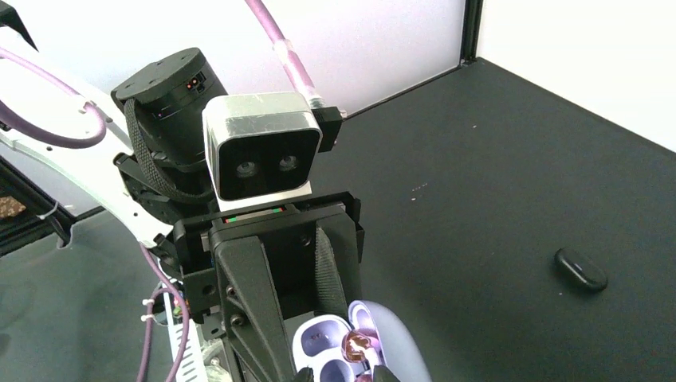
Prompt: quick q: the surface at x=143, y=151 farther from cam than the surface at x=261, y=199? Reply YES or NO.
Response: YES.

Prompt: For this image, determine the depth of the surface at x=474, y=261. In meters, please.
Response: 0.500m.

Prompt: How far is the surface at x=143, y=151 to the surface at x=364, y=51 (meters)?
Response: 0.647m.

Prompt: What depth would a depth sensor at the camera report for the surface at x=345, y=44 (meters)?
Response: 0.735m.

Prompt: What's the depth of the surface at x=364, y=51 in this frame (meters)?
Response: 0.766m.

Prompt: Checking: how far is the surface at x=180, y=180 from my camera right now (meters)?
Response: 0.243m.

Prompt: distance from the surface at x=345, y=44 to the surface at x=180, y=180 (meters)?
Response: 0.596m.

